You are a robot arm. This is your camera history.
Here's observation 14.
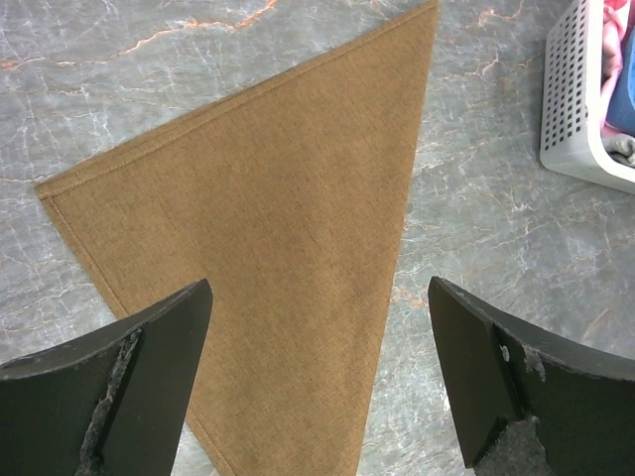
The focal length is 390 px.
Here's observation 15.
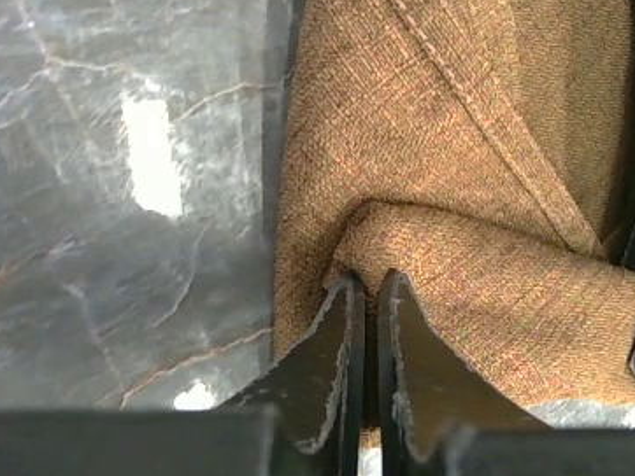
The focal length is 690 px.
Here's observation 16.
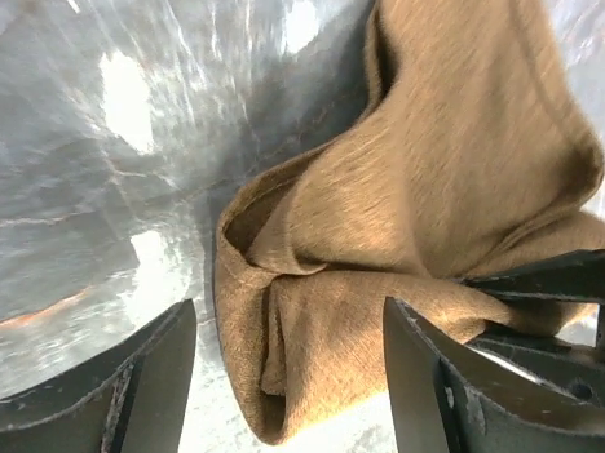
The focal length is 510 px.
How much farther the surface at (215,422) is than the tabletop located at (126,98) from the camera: 6.2 centimetres.
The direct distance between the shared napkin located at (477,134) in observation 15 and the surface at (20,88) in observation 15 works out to 9.1 centimetres.
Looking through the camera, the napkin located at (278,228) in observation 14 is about 38.1 centimetres away.
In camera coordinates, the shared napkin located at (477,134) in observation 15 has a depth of 15.0 centimetres.
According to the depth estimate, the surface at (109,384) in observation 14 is 7.9 centimetres from the camera.
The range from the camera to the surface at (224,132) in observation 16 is 16.4 centimetres.
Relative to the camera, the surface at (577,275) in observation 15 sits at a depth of 16.6 centimetres.
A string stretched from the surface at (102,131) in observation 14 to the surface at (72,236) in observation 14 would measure 9.6 centimetres.
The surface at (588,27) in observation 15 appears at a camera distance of 18.0 centimetres.
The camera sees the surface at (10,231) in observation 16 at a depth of 13.5 centimetres.
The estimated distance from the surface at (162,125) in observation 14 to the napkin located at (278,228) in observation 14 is 14.4 centimetres.
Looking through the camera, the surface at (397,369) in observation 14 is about 40.5 centimetres away.
